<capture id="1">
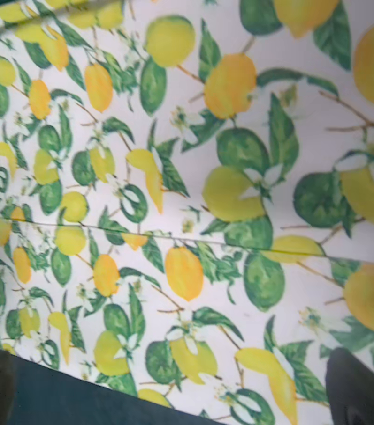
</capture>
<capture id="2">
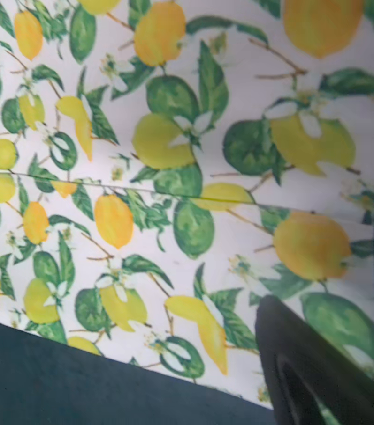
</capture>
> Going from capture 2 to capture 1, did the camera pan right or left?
left
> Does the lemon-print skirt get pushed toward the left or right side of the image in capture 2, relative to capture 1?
left
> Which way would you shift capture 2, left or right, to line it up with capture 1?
right
